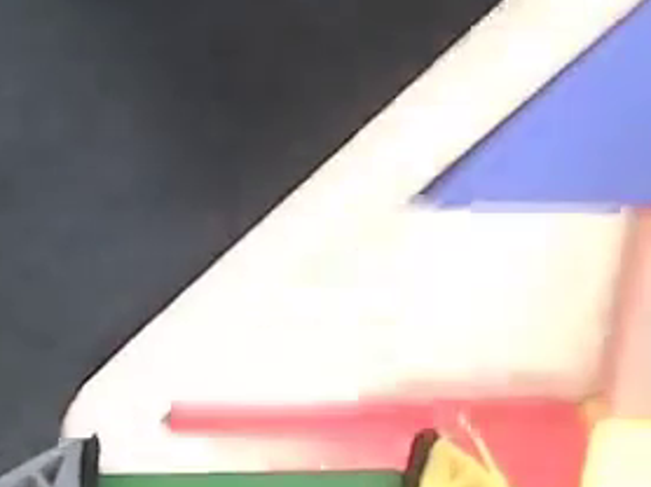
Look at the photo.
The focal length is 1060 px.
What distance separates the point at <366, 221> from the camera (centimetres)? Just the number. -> 15.9
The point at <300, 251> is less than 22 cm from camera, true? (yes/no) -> Yes.
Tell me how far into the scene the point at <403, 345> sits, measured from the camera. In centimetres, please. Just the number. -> 16.9
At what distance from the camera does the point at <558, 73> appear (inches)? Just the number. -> 6.0
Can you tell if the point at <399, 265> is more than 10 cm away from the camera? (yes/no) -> Yes.
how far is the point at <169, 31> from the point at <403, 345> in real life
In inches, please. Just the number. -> 2.4
